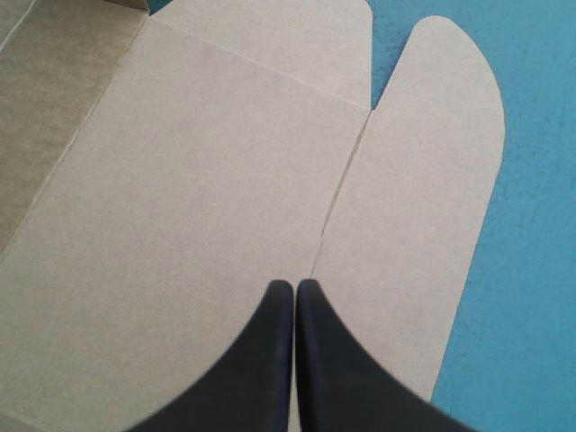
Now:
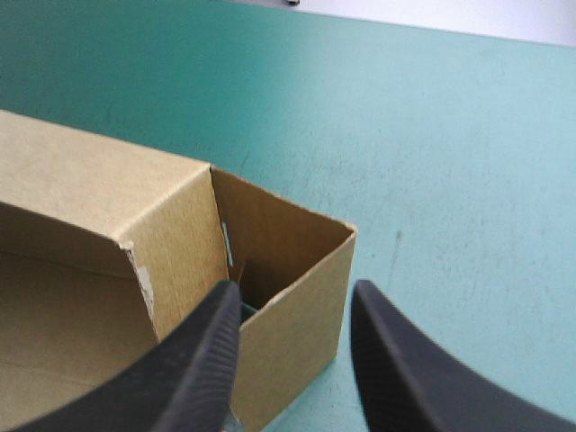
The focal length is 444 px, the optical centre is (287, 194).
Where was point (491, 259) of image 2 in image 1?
[564, 177]
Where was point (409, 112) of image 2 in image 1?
out of view
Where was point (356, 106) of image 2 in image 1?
out of view
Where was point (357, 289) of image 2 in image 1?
on the gripper
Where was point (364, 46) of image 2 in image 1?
out of view
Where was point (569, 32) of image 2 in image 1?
out of view
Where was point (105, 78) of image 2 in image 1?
out of view
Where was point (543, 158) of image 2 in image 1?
out of view
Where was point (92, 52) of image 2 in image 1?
out of view
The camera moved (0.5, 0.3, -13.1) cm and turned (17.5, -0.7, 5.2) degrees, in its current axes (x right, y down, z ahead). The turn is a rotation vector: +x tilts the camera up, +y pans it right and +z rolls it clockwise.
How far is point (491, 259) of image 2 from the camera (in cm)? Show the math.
In image 1: (564, 177)
Lens distortion: small
With the camera's turn undone = (564, 177) rotated by (-17.5, 0.7, -5.2) degrees = (583, 289)
Shift in x = 583 - 491 = 92 px
Pixels from centre = 583 - 287 = 296 px
Depth = (focal length * move right - pixels from centre * move ahead) / shift = (444 * 0.5 - 296 * (-13.1)) / 92 = (222 - (-3877.6)) / 92 = 4099.6 / 92 = 44.6 cm
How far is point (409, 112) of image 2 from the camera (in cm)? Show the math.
In image 1: out of view, so can't triangulate
Depth ~ 56.9 cm
